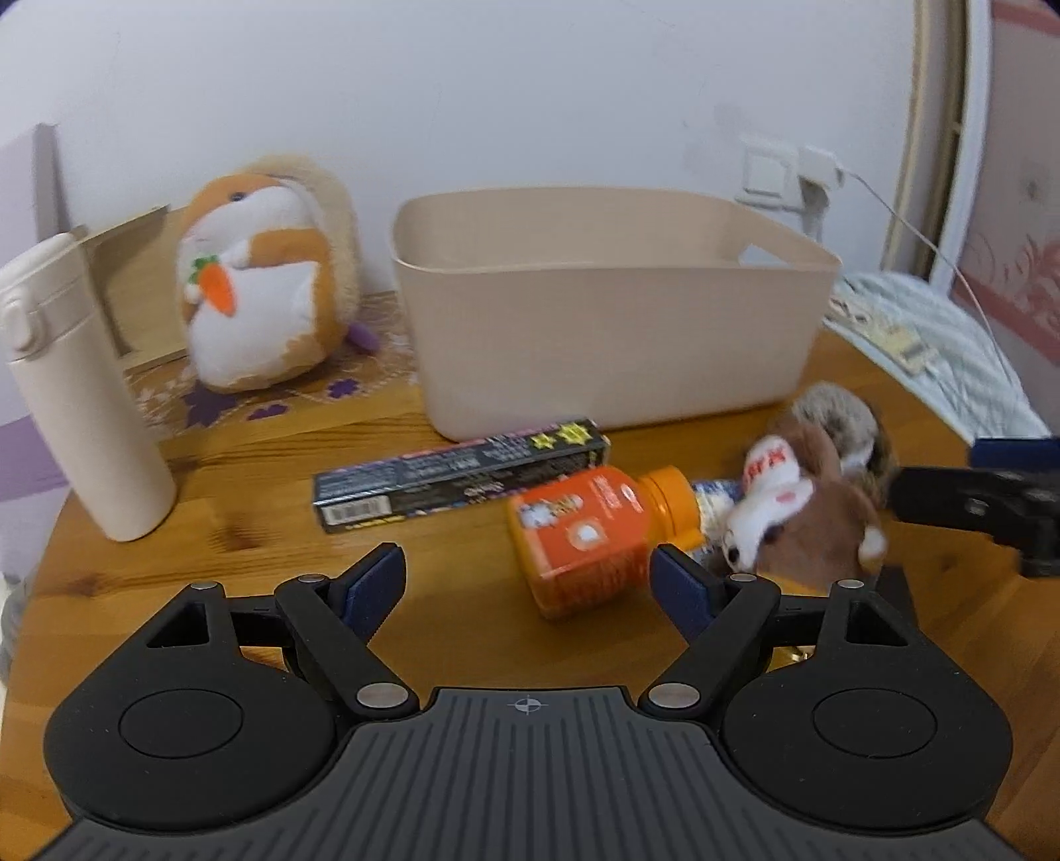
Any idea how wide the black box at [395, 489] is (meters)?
0.033 m
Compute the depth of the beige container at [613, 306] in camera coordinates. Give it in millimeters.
243 mm
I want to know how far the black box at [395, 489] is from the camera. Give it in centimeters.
24.7 cm
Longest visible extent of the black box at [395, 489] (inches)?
6.4 in
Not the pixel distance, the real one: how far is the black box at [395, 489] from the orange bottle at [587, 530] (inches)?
4.1 in
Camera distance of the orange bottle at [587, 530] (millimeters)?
201 mm
